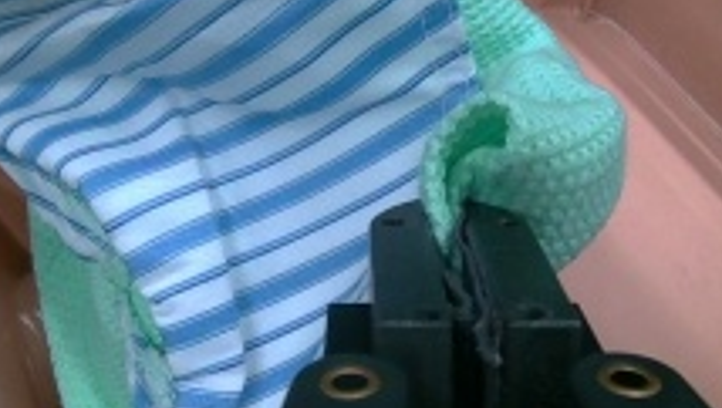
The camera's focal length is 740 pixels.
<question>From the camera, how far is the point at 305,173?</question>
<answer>Around 12.6cm</answer>
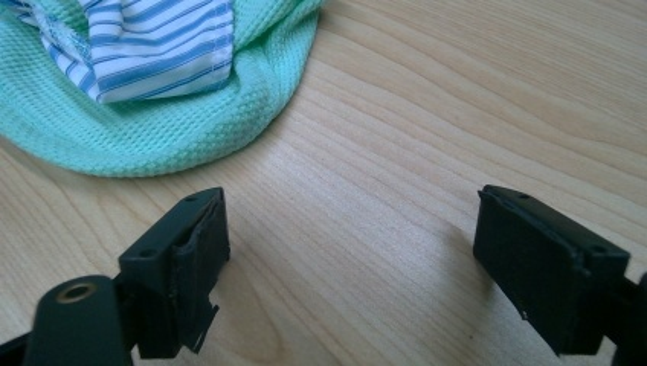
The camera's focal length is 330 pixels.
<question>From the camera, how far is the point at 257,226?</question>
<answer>Around 11.2cm</answer>
